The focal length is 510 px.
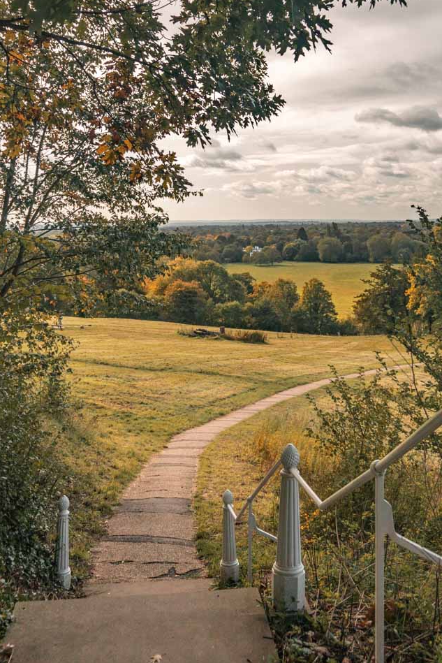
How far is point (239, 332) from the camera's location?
4598 centimetres

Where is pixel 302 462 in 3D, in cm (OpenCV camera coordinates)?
(145, 233, 906)

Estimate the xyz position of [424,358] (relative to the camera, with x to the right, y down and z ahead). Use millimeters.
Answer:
(2880, 377, 7249)

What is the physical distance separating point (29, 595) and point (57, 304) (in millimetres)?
4843

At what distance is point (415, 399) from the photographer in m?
7.23

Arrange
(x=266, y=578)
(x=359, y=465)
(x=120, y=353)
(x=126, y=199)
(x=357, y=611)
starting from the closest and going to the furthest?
1. (x=357, y=611)
2. (x=266, y=578)
3. (x=359, y=465)
4. (x=126, y=199)
5. (x=120, y=353)

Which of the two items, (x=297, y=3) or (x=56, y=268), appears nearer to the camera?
(x=297, y=3)

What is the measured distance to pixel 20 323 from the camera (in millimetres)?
6354

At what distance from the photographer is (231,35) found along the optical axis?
164 inches

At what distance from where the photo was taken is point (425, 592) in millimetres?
3488

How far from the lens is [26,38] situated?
595 centimetres

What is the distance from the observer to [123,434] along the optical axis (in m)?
15.3

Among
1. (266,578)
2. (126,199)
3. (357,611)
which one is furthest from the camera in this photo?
(126,199)

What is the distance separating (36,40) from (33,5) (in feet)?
7.67

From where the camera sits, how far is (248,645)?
10.4 ft

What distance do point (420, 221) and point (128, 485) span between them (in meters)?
7.44

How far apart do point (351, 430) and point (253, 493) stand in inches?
140

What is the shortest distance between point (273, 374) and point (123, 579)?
23.1 metres

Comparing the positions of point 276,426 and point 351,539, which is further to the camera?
point 276,426

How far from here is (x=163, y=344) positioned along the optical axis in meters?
37.8

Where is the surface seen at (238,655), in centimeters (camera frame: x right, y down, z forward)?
(11, 197, 310)

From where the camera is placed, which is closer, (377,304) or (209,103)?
(209,103)

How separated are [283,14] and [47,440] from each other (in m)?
9.49
